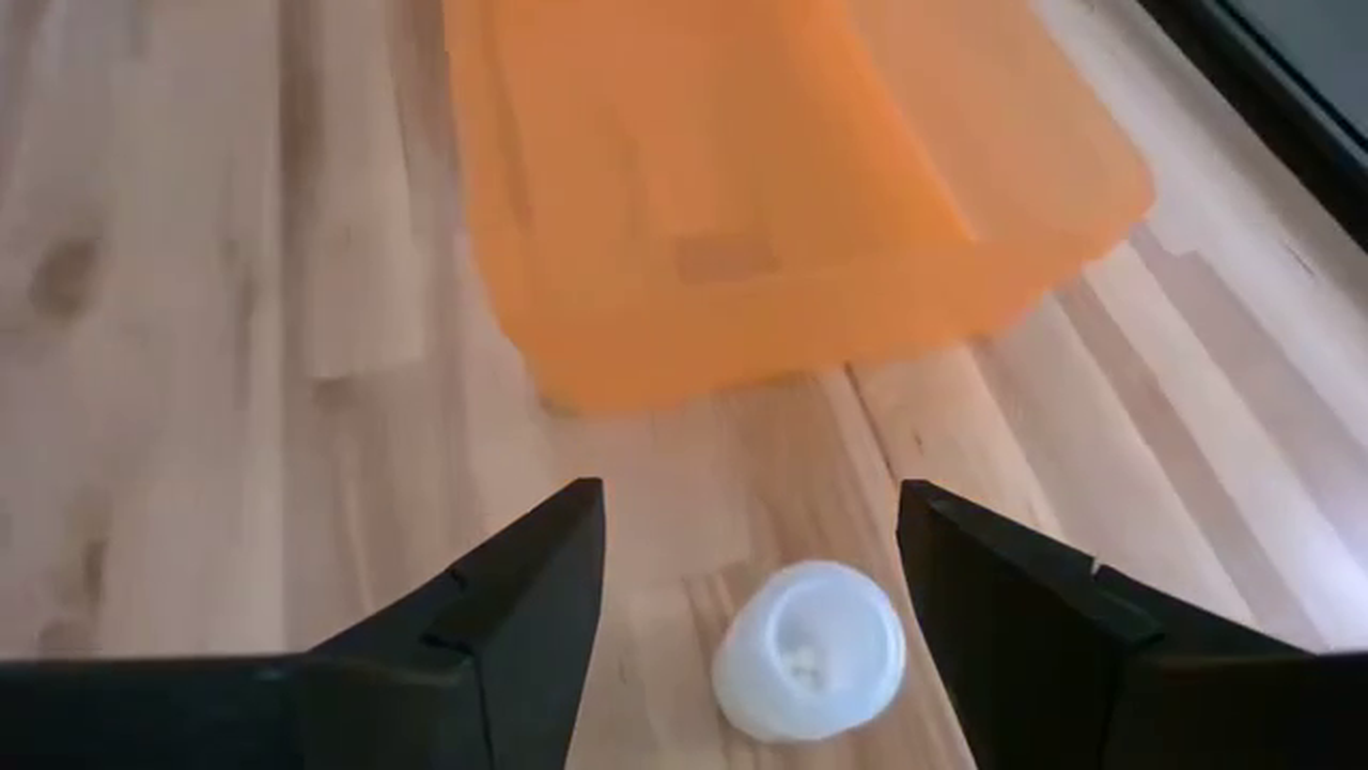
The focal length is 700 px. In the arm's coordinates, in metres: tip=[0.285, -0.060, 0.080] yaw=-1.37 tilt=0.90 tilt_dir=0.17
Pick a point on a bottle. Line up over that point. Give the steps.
Bottle: at (804, 619)
Spot straight below the gripper: (720, 630)
Error right in the image ≈ 0.022 m
Error up in the image ≈ 0.001 m
Image right, in the arm's axes = (cos(yaw), sin(yaw)) = (cos(-1.37), sin(-1.37)) = (0.199, -0.980)
Image up, in the arm's axes = (-sin(yaw), cos(yaw)) = (0.980, 0.199)
Move = error right × image right + error up × image up = 0.022 × (0.199, -0.980) + 0.001 × (0.980, 0.199) = (0.005, -0.021) m
New position = tip + move = (0.285, -0.060) + (0.005, -0.021) = (0.290, -0.081) m
Length of the move = √(0.005² + (-0.021)²) = 0.022 m
Already lined up (within 0.02 m)? 0.022 ≥ 0.02, so no
